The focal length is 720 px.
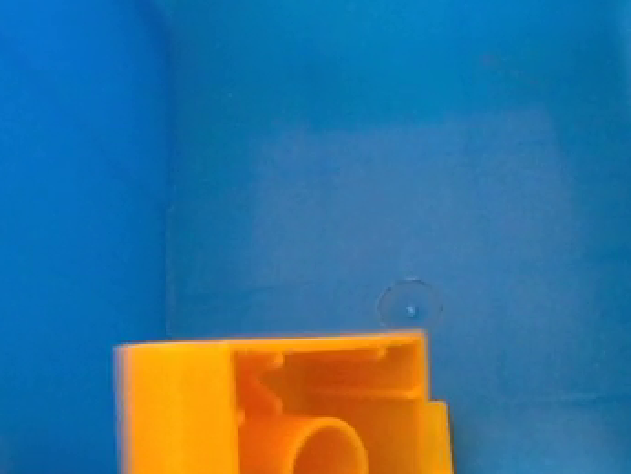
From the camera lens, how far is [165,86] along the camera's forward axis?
8.36 inches

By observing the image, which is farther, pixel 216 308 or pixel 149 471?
pixel 216 308

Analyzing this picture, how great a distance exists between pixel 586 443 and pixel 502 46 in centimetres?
10.8

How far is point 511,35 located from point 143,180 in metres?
0.108

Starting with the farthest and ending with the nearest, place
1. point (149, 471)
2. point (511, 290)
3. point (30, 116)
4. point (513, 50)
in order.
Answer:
point (513, 50), point (511, 290), point (30, 116), point (149, 471)

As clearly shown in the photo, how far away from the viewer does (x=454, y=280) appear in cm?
18.2

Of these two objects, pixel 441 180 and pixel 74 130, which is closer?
pixel 74 130

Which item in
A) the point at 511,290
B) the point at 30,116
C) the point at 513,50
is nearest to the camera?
the point at 30,116

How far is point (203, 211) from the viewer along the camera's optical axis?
0.200 metres

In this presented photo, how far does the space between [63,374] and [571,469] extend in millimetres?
114

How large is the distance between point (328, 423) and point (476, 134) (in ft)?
0.404

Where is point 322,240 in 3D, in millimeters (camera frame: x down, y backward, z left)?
(1, -191, -2)

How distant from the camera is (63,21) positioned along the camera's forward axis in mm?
155

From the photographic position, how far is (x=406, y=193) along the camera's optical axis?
19.2 cm

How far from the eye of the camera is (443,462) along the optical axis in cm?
15.1

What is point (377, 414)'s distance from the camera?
104mm

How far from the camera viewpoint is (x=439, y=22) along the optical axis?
0.210 metres

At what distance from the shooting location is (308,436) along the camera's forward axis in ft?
0.292

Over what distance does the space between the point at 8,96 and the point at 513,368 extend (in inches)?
4.94

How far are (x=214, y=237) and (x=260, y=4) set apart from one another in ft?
0.244

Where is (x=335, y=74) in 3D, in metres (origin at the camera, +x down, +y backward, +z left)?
(-0.046, -0.210, -0.006)

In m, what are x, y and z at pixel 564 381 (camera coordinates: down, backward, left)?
(0.034, -0.169, -0.059)
